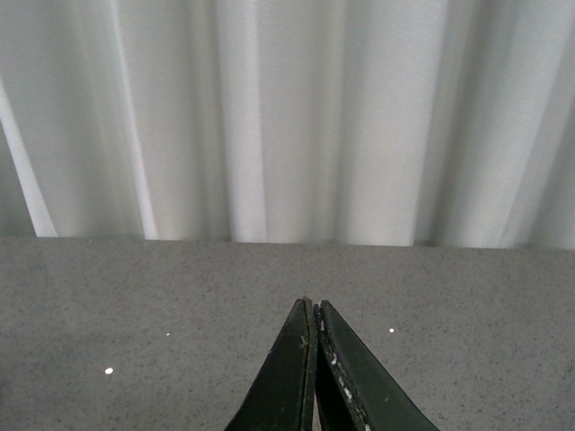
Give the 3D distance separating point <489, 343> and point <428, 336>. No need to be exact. Around 6 centimeters.
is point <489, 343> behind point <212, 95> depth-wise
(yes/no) No.
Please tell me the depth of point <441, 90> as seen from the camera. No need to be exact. Around 51 centimeters.
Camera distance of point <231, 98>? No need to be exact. Around 51 centimeters.
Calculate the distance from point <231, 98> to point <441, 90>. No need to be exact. Around 24 centimeters.
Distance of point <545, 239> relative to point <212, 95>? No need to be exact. Around 50 centimeters.
